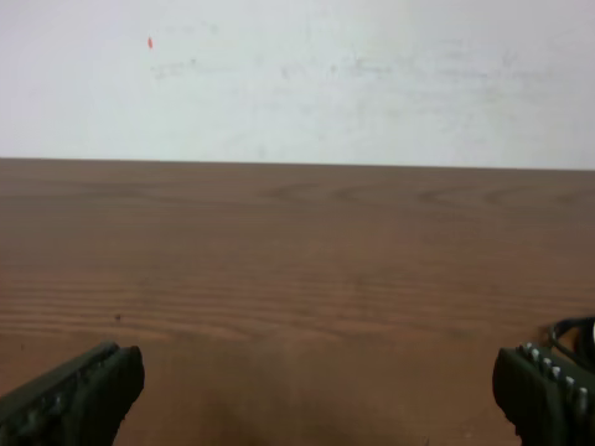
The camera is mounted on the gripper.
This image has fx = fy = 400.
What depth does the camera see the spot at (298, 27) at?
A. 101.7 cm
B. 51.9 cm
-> B. 51.9 cm
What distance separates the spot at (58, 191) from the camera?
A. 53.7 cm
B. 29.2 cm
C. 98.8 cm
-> A. 53.7 cm
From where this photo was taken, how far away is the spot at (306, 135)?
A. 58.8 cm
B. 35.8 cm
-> A. 58.8 cm
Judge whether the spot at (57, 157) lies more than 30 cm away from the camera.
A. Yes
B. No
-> A. Yes
